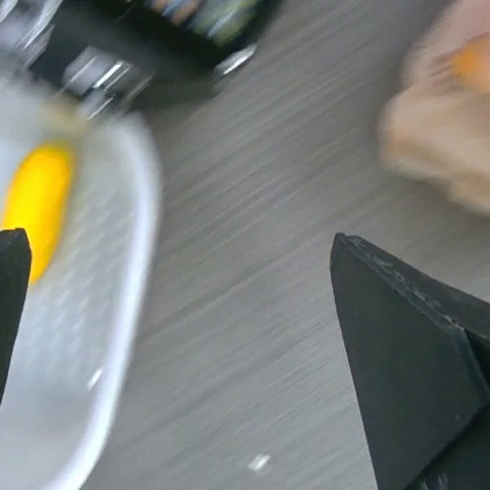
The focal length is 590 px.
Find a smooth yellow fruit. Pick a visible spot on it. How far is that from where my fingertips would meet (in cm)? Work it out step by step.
Where the fingertips would meet: at (176, 239), depth ≈ 14.9 cm
Smooth yellow fruit: at (35, 196), depth ≈ 46.5 cm
Ahead = object depth - fingertip depth = 46.5 - 14.9 = 31.6 cm
Right of the fingertips ≈ -11.9 cm
Down from the fingertips ≈ 0.5 cm
Straight-line distance = √(ahead² + right² + down²) = √(31.6² + (-11.9)² + 0.5²) = 33.8 cm
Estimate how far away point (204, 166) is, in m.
0.496
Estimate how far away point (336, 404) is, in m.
0.452
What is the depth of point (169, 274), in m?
0.484
